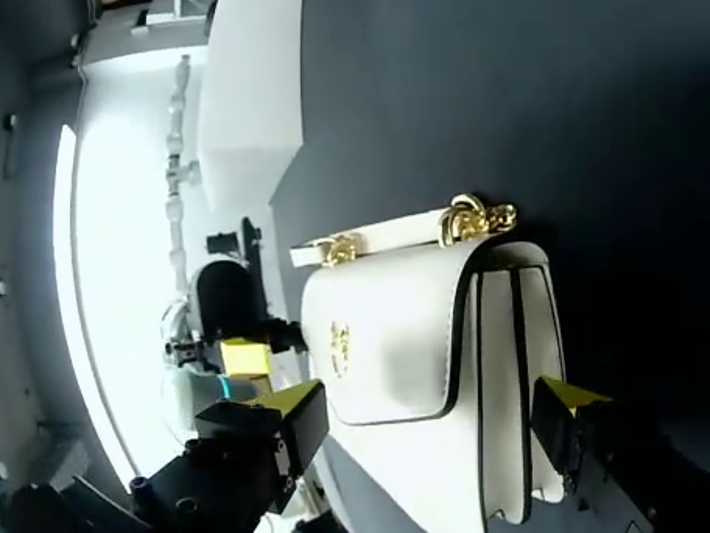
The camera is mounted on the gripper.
Report the depth value at the bag at (397, 342).
A) 2.6 cm B) 1.2 cm C) 5.7 cm D) 12.4 cm
D)
What's the z-distance of the point at (534, 292) from the camera?
A) 7.0 cm B) 4.6 cm C) 10.7 cm
C)
In this image, which is closer: the point at (248, 56) or the point at (416, 324)?
A) the point at (248, 56) B) the point at (416, 324)
B)
